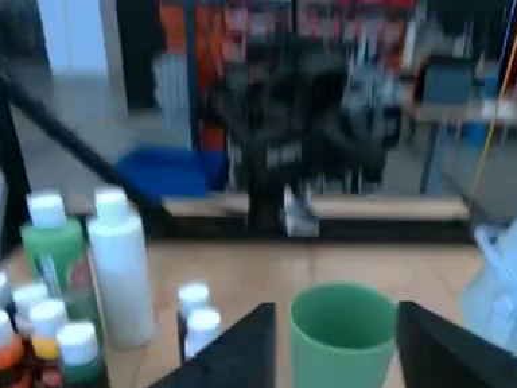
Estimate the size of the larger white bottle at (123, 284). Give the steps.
True size: about 16.6 cm
Endpoints: (108, 187), (134, 346)
Size in pixels = sqrt((134 - 108)^2 + (346 - 187)^2) = 161 px
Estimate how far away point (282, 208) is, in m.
0.670
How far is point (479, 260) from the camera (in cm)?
65.4
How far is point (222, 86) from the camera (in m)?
0.723
